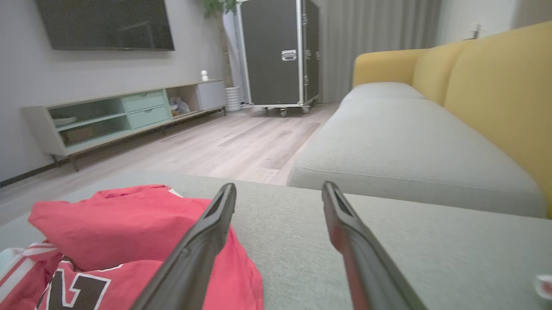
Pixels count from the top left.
Can you tell me which is farther away, the spot at <507, 247> or the spot at <100, 174>? the spot at <100, 174>
From the camera, how far is the spot at <285, 13>? roughly 2.18 meters
Quick one: depth of the spot at <318, 117>? roughly 2.51 meters
Distance, the spot at <189, 79> to the spot at <440, 38>? roughly 3.16 meters
